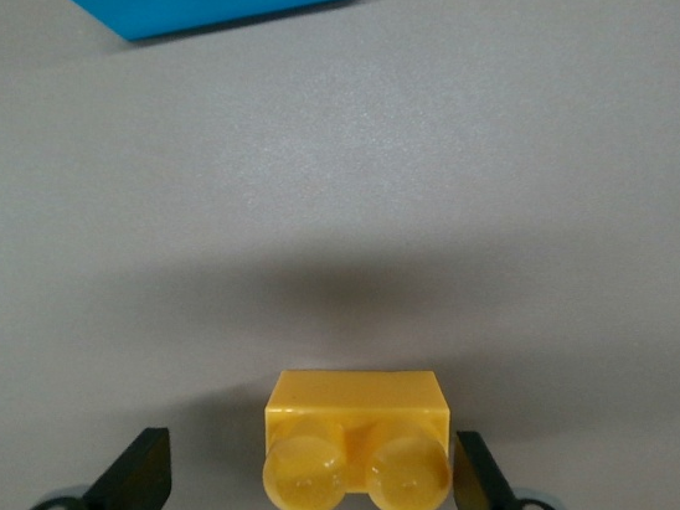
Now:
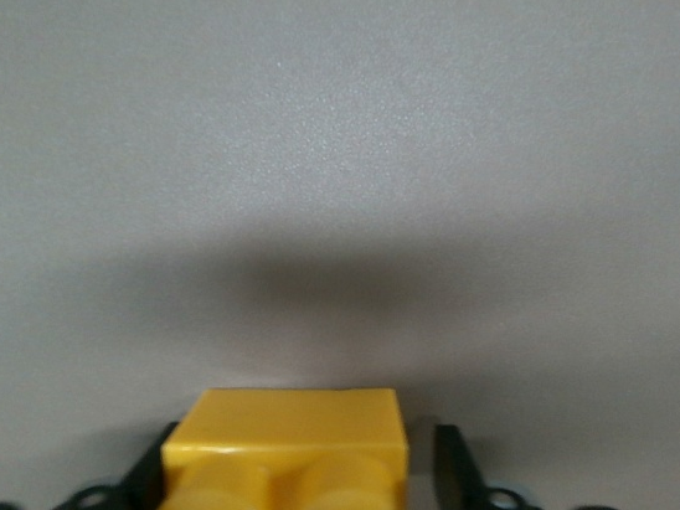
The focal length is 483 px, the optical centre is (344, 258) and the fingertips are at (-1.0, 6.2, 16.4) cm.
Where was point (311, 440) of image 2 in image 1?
[375, 405]
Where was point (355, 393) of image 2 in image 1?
[404, 374]
